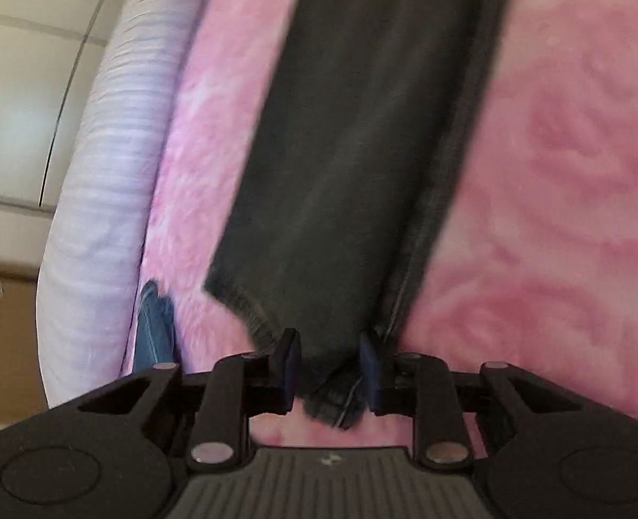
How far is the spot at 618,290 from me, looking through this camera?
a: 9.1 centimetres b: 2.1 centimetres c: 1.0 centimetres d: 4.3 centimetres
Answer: a
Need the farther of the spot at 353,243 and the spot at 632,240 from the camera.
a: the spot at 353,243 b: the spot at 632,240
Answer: a
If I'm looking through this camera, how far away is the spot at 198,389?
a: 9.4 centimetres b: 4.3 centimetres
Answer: a
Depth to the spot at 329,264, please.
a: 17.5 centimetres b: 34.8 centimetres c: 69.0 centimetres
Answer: a
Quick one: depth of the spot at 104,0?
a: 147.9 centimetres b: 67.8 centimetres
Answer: a
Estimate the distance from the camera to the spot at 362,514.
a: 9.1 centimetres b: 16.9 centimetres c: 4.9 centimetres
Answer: c
